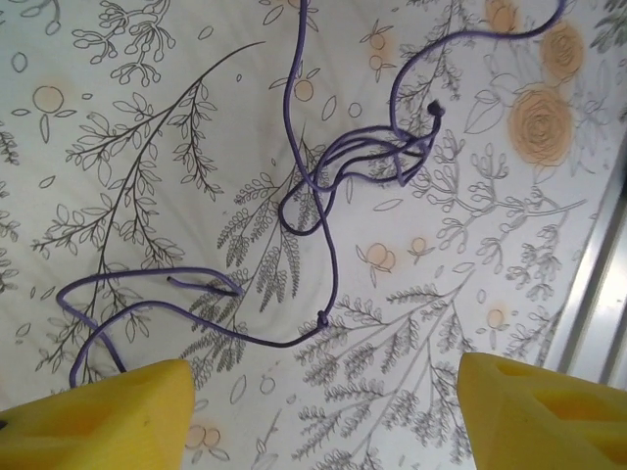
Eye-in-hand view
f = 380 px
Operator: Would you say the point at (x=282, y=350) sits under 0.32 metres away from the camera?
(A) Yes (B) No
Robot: A
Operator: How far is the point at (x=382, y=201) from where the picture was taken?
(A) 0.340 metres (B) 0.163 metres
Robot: B
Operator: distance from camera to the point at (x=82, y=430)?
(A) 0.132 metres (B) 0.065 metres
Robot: B
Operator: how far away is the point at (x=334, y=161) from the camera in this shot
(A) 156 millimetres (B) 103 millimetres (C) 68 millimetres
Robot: A
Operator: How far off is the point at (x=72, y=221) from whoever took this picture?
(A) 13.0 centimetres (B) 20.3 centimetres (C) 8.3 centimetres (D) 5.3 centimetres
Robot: A
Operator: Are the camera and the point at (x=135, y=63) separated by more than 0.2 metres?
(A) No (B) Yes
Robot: A
